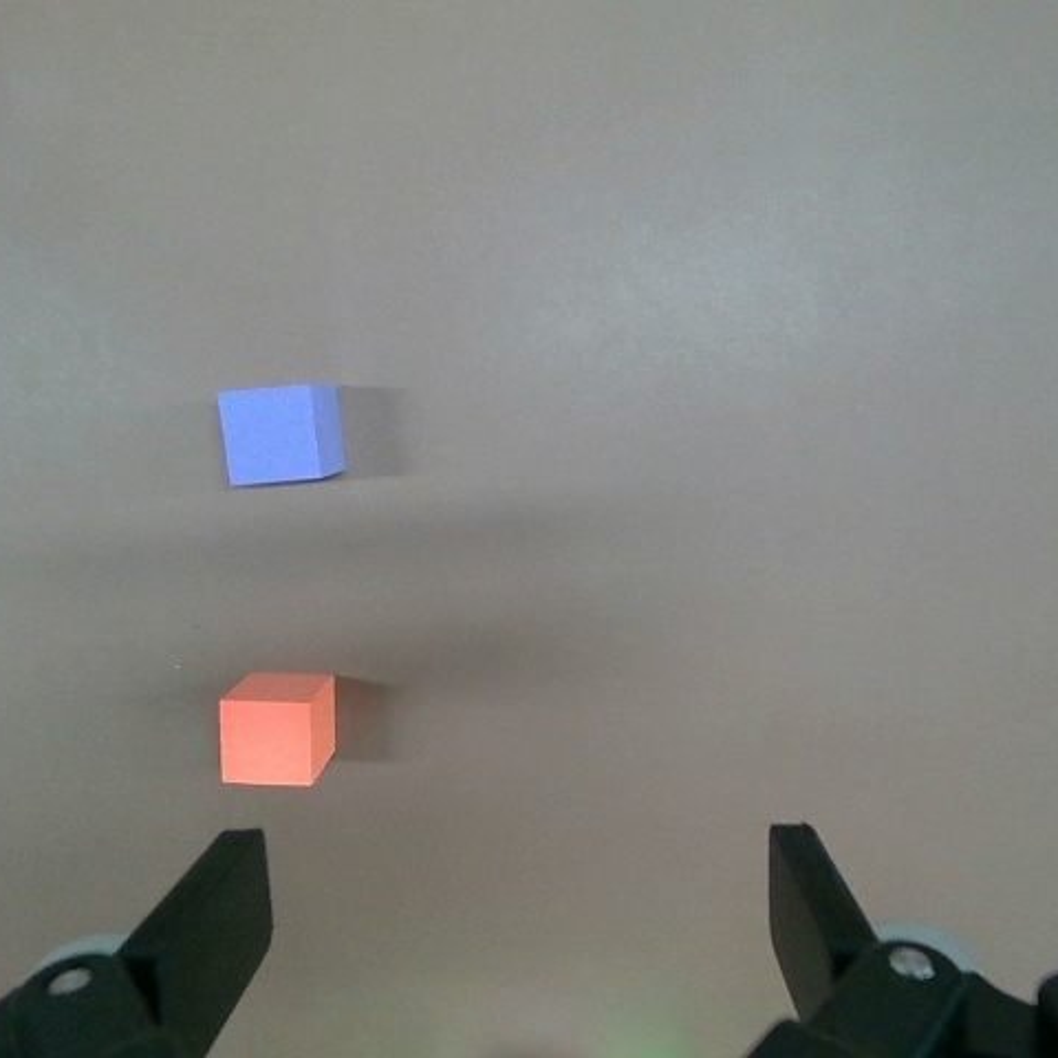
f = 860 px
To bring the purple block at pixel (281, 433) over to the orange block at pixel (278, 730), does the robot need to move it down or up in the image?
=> down
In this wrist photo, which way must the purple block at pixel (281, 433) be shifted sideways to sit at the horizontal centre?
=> right
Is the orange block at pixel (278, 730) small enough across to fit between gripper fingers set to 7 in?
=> Yes.
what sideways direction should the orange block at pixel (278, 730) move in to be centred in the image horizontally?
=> right
